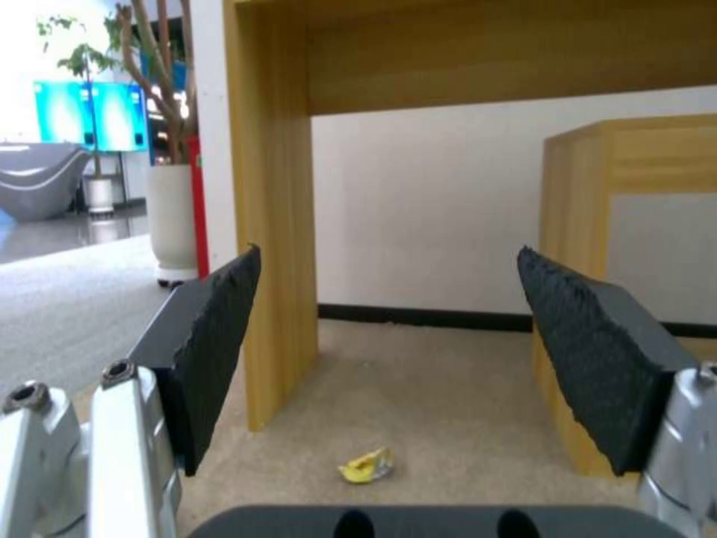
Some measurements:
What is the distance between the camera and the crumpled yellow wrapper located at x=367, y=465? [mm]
about 739 mm
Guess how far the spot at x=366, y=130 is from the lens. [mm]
about 1402 mm
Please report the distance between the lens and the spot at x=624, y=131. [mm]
about 611 mm
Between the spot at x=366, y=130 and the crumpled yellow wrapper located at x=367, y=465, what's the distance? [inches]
about 37.8 in
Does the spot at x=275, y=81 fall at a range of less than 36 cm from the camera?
nope
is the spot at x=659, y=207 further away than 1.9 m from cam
nope
